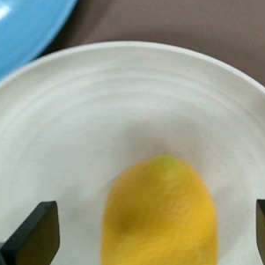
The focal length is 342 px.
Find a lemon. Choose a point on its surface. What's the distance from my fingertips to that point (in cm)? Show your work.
Where the fingertips would meet: pixel (157, 206), depth: about 16.4 cm
Lemon: pixel (156, 237), depth: about 15.2 cm
Ahead = object depth - fingertip depth = 15.2 - 16.4 = -1.2 cm
Right of the fingertips: about 0.0 cm
Down from the fingertips: about 1.0 cm
Straight-line distance = sqrt(ahead^2 + right^2 + down^2) = sqrt((-1.2)^2 + 0.0^2 + 1.0^2) = 1.6 cm
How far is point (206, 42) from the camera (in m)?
0.193
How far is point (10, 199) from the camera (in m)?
0.197
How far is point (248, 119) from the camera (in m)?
0.179
